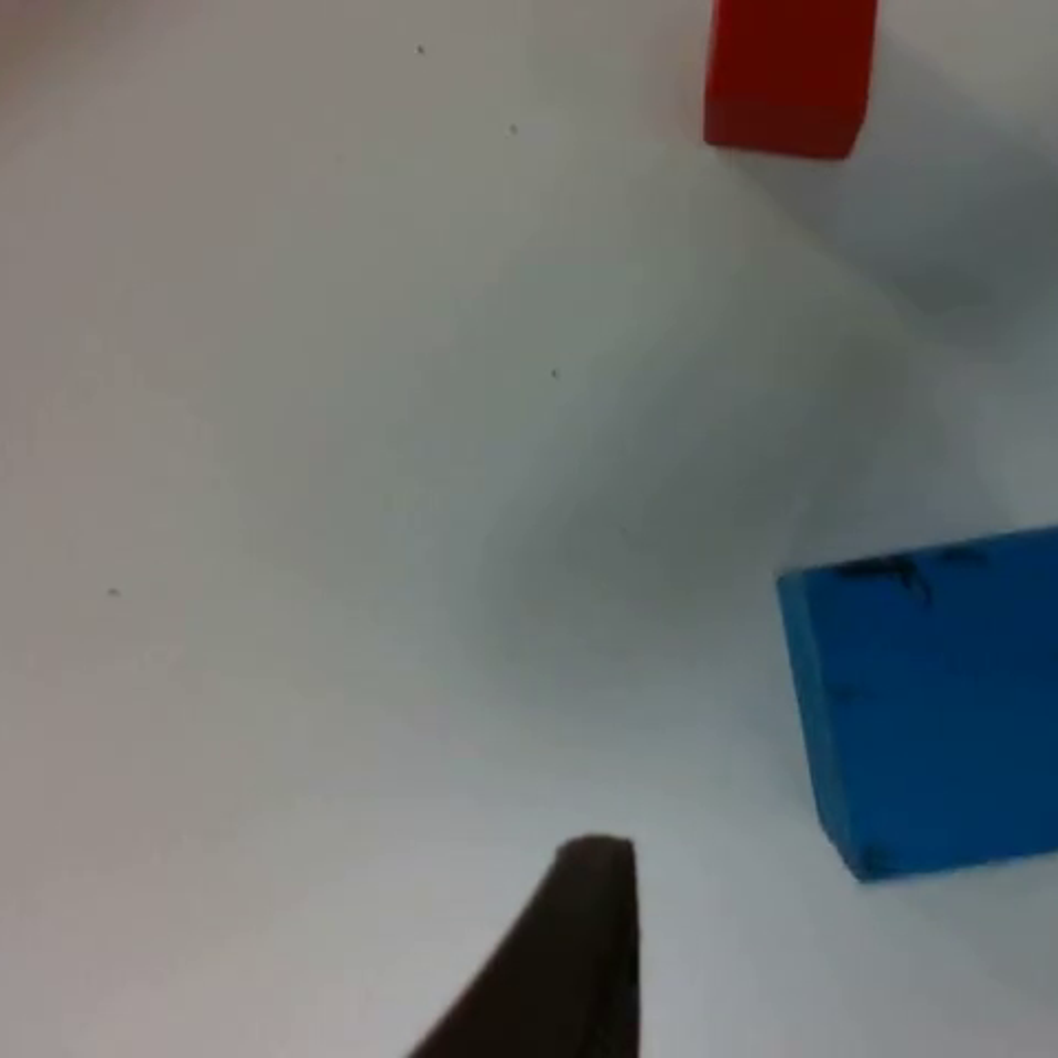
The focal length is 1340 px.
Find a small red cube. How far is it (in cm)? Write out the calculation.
Location: (790, 76)
Opposite edges: (708, 67), (868, 82)
Apparent size = sqrt((868 - 708)^2 + (82 - 67)^2) = 161 px
Physical size: about 2.8 cm
Depth = focal length * physical size / apparent size = 1340 * 2.8 / 161 = 23.3 cm
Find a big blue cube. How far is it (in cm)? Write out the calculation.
Location: (977, 695)
Opposite edges: (946, 545), (1002, 860)
Apparent size = sqrt((1002 - 946)^2 + (860 - 545)^2) = 320 px
Physical size: about 4.9 cm
Depth = focal length * physical size / apparent size = 1340 * 4.9 / 320 = 20.5 cm
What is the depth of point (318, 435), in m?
0.254
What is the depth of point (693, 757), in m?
0.254
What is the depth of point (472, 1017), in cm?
8.5
